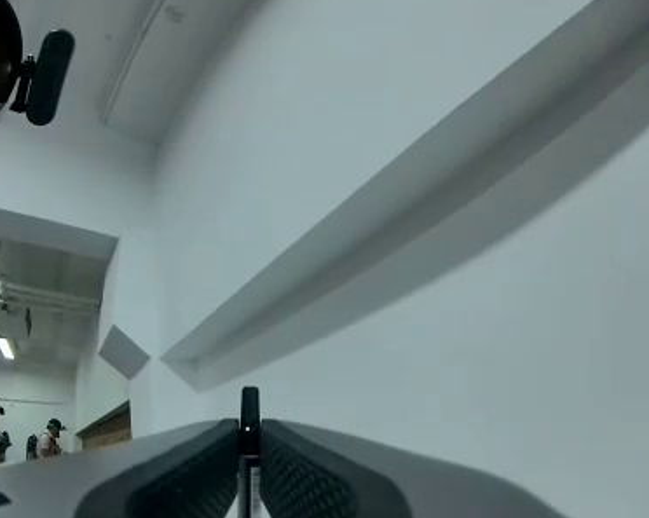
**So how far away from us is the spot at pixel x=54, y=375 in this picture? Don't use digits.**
three hundred twenty-one centimetres

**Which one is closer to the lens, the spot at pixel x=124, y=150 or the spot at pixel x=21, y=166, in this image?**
the spot at pixel x=21, y=166

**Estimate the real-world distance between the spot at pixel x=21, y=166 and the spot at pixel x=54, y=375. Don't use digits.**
five hundred thirty-nine centimetres

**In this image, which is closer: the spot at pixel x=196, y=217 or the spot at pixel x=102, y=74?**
the spot at pixel x=196, y=217

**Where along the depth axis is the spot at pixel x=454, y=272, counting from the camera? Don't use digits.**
forty-nine centimetres

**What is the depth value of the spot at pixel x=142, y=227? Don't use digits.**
one hundred eleven centimetres

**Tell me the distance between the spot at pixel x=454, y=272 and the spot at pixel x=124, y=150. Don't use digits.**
one hundred ninety-six centimetres

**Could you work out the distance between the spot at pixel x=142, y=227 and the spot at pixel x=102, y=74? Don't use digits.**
one hundred thirty-one centimetres

